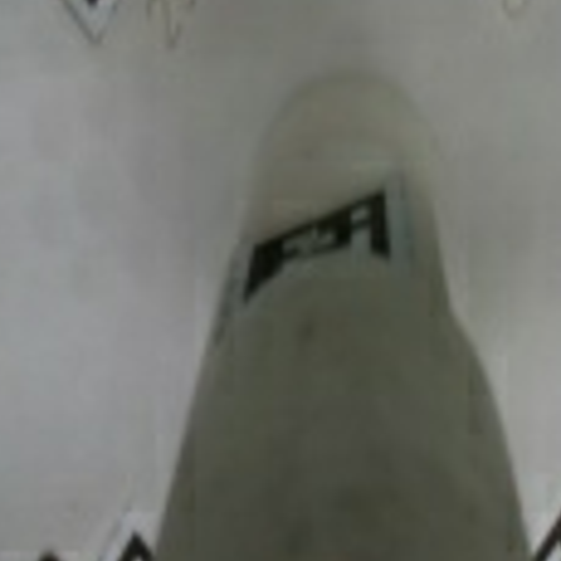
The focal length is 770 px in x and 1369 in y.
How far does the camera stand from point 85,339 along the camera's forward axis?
156 mm

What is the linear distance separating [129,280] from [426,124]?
60 millimetres

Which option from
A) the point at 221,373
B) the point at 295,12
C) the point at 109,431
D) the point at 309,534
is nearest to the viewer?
the point at 309,534

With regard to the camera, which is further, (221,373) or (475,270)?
(475,270)

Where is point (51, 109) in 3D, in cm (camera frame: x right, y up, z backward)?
(-4.2, 1.8, -14.7)

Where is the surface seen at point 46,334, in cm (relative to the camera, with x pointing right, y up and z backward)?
(-4.5, -0.6, -15.6)

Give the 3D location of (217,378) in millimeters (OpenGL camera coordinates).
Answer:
(-7, -6, -90)

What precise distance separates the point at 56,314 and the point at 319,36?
0.06m

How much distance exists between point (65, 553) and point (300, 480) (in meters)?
0.11

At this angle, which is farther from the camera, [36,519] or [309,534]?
[36,519]

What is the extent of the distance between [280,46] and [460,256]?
1.62 inches

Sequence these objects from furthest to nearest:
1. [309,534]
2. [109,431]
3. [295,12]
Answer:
[109,431], [295,12], [309,534]

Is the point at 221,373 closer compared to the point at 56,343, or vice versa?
the point at 221,373

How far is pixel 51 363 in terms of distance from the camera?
158mm

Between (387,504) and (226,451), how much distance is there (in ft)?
0.06

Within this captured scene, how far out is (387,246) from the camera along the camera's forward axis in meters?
0.10

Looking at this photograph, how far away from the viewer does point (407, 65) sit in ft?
0.46

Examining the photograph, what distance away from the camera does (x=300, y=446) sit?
70 mm

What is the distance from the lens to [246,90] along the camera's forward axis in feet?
0.47

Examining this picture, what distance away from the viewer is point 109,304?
15.4cm

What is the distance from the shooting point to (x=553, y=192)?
14.1 cm

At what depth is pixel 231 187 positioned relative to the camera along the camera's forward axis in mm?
147

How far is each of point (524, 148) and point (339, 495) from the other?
9.0cm
